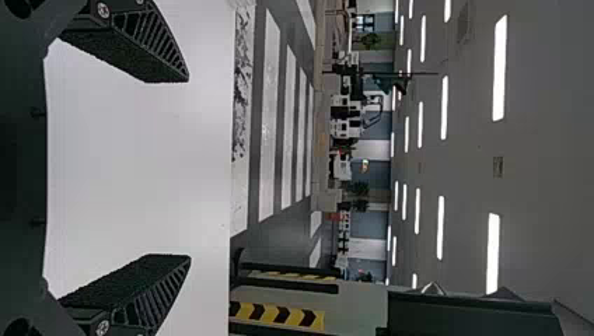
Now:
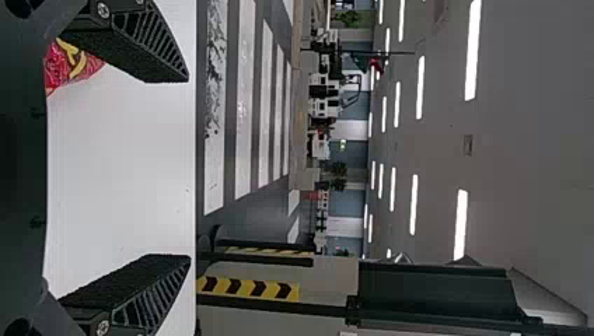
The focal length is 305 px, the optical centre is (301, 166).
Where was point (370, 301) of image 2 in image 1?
[399, 334]
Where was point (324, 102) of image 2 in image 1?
[346, 123]
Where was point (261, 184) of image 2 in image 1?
[283, 206]
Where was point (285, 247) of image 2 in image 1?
[307, 271]
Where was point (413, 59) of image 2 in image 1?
[437, 79]
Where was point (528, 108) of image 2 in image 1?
[564, 129]
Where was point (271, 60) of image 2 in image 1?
[294, 84]
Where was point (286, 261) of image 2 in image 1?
[309, 286]
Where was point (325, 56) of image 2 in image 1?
[347, 78]
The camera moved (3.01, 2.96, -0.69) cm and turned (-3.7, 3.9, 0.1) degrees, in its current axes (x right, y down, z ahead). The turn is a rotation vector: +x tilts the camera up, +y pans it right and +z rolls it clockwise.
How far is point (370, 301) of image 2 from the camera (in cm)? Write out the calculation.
In image 1: (399, 334)
Lens distortion: small
With the camera's turn undone = (399, 334) rotated by (3.7, -3.9, -0.1) degrees = (374, 306)
Shift in y = 306 - 301 = 5 px, too small to triangulate
Depth by eye ≈ 145.6 cm
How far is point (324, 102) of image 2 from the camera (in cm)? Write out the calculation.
In image 1: (346, 123)
Lens distortion: small
With the camera's turn undone = (346, 123) rotated by (3.7, -3.9, -0.1) degrees = (325, 103)
Shift in x = 325 - 324 = 1 px, too small to triangulate
Depth by eye ≈ 903.5 cm
